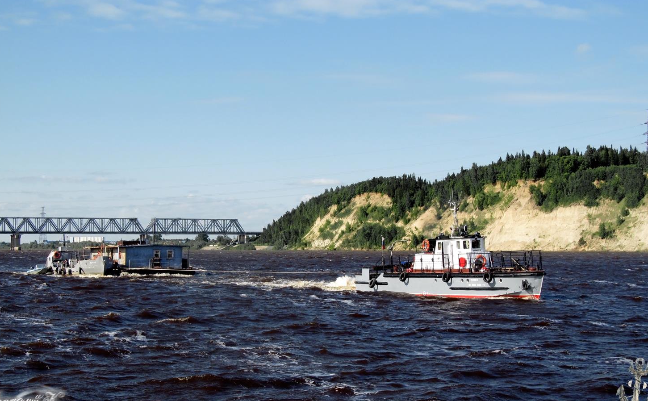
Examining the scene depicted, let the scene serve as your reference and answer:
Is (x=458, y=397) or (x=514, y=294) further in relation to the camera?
(x=514, y=294)

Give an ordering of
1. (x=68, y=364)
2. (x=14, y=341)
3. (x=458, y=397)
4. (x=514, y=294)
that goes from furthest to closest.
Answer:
(x=514, y=294), (x=14, y=341), (x=68, y=364), (x=458, y=397)

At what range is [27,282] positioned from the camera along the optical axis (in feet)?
234

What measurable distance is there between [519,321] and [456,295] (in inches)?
429

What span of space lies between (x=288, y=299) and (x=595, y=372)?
2940cm

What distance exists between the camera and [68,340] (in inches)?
1283

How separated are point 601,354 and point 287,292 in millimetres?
32586

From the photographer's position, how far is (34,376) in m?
25.0

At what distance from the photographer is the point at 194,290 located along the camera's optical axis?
5993 cm

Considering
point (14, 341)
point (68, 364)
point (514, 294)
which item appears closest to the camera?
point (68, 364)

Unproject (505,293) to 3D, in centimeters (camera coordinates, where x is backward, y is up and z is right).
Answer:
(-4789, -675, 1313)

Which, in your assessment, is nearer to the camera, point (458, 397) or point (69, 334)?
point (458, 397)

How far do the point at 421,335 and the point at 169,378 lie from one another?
1494cm

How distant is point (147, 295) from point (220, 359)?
93.7 ft

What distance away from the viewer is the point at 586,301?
49359 millimetres

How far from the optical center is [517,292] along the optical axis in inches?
1878

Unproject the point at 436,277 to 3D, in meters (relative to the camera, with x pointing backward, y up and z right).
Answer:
(-50.35, -5.88, 8.54)

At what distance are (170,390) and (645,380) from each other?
17334mm

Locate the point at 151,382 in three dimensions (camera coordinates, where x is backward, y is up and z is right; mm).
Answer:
(-24183, -6701, -6360)

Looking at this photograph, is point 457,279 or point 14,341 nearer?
point 14,341

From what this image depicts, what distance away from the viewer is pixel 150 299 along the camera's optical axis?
5167 centimetres

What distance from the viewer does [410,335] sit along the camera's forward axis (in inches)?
1375

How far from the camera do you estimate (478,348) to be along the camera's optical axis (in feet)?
102
